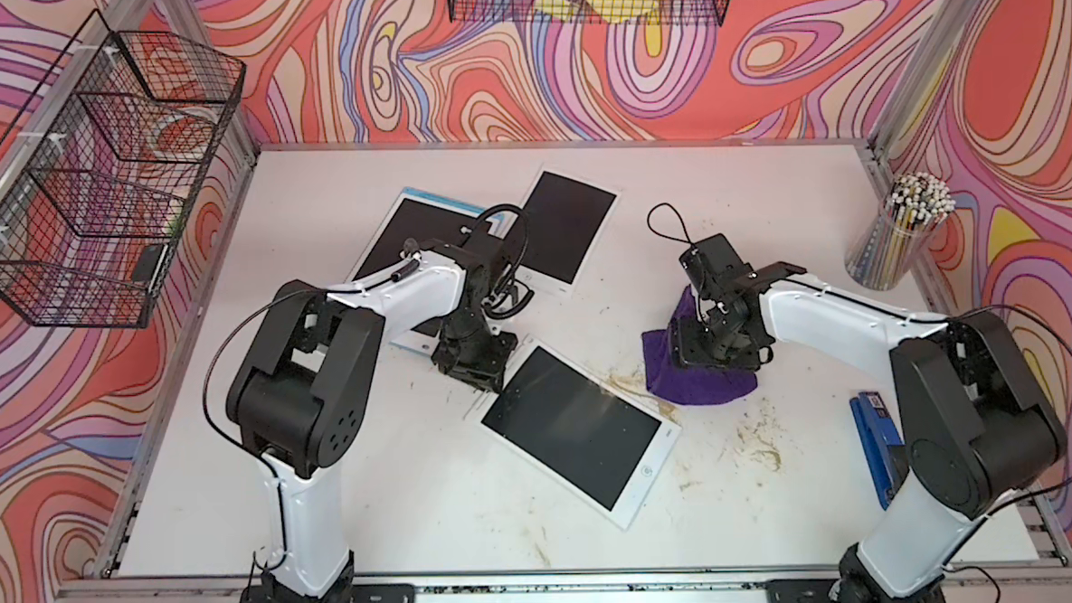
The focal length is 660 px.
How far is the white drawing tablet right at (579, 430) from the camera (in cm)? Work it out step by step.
Physical span ≈ 15.4 cm
Edge pixels: (546, 477), (612, 383)
Apparent span = √((612 − 546)² + (477 − 383)²) = 115 px
Distance from the camera = focal length × physical span ÷ apparent span = 660 × 15.4 ÷ 115 = 88.4 cm
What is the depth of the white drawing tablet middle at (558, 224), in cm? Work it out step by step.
Physical span ≈ 13.9 cm
Edge pixels: (521, 206), (594, 242)
Apparent span = √((594 − 521)² + (242 − 206)²) = 81 px
Distance from the camera = focal length × physical span ÷ apparent span = 660 × 13.9 ÷ 81 = 113.3 cm
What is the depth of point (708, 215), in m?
1.127
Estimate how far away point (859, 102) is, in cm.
121.1
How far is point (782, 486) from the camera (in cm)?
85.1
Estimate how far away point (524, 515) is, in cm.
83.2
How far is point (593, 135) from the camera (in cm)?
125.7
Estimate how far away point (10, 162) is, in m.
0.692
